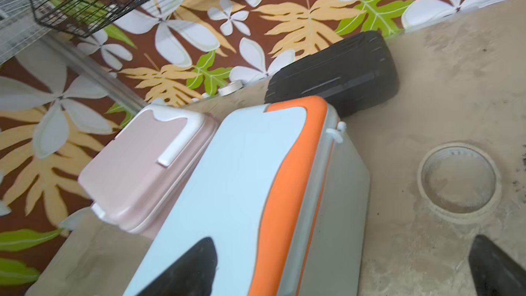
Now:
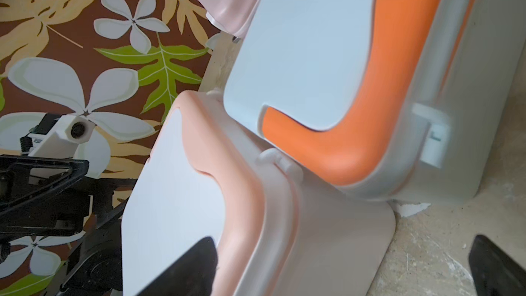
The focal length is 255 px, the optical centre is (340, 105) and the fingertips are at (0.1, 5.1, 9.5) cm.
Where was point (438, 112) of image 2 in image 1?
out of view
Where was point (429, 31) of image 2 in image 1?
[289, 252]
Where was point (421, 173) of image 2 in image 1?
out of view
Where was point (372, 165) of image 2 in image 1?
out of view
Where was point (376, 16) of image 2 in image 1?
[259, 242]
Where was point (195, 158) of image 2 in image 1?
out of view
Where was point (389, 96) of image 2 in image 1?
out of view
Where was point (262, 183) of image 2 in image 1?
out of view
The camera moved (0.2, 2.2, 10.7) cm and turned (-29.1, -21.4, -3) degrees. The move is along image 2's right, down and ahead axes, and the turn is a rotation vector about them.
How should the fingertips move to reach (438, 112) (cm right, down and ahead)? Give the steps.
In image 1: out of view, so can't triangulate
Depth by eye: about 10.3 cm
Right of the camera = (x - centre x) * depth / focal length = (438 - 340) * 10.3 / 255 = 4.0 cm
Down from the camera = (y - centre y) * depth / focal length = (112 - 105) * 10.3 / 255 = 0.3 cm
Offset = (right, down, depth) - fingertips = (4.0, 0.3, 10.3) - (0.1, 5.1, 9.5) = (3.9, -4.8, 0.8) cm
Between the fingers? no
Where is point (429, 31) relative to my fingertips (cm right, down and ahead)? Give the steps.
In image 1: (289, 252)
Lens distortion: small, but non-square pixels can throw off triangulation
Depth by eye: about 9.8 cm
Right of the camera = (x - centre x) * depth / focal length = (429 - 340) * 9.8 / 255 = 3.4 cm
Down from the camera = (y - centre y) * depth / focal length = (31 - 105) * 9.8 / 255 = -2.8 cm
Offset = (right, down, depth) - fingertips = (3.4, -2.8, 9.8) - (0.1, 5.1, 9.5) = (3.3, -7.9, 0.3) cm
Between the fingers? no
